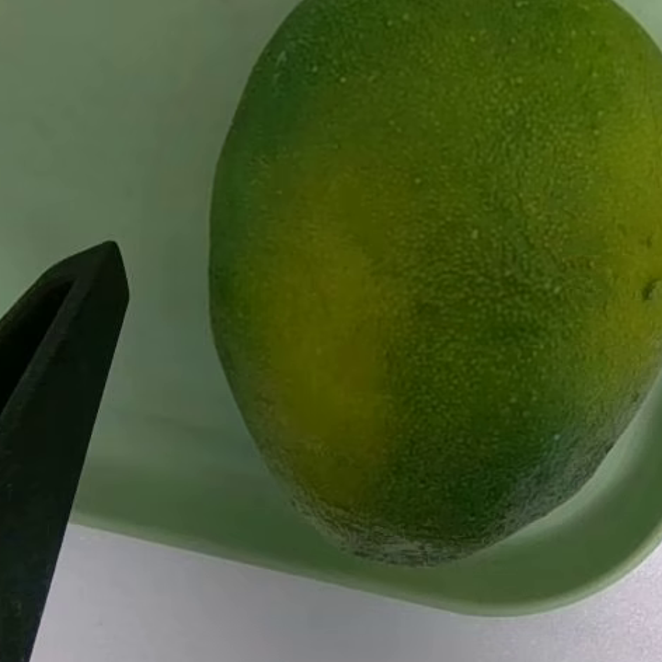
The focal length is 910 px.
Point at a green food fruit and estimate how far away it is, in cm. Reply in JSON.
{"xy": [455, 222], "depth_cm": 9.5}
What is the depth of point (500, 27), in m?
0.10
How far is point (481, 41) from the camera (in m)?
0.10
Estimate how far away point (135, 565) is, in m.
0.18
